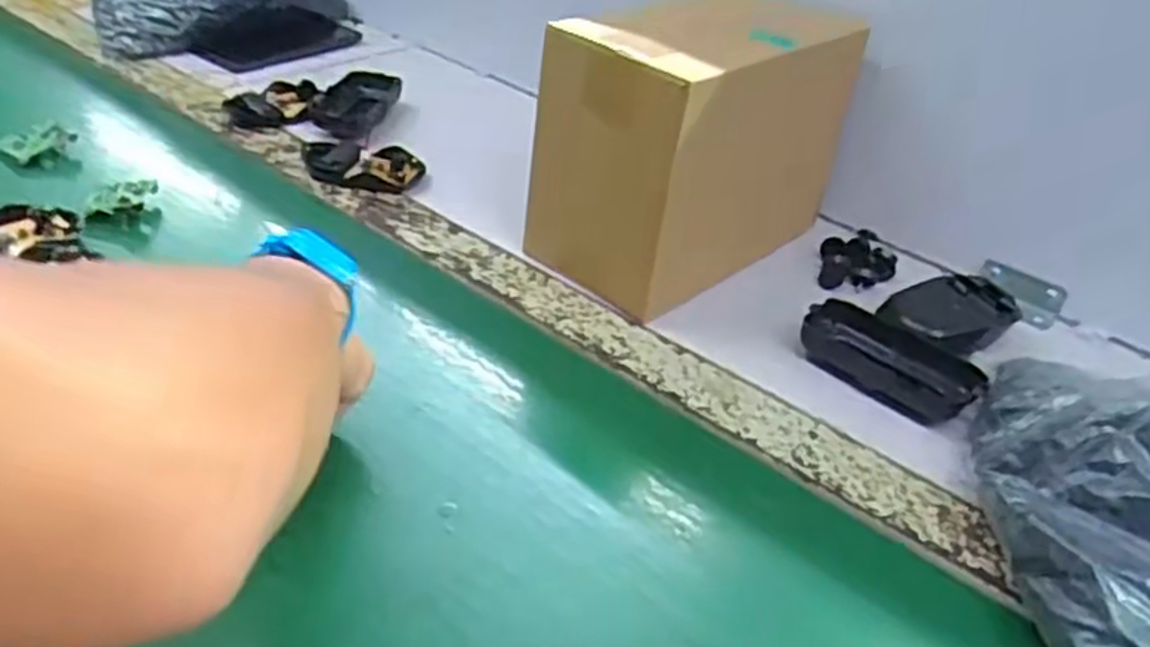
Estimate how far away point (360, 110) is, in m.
0.798
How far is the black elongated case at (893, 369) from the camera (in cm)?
55.9
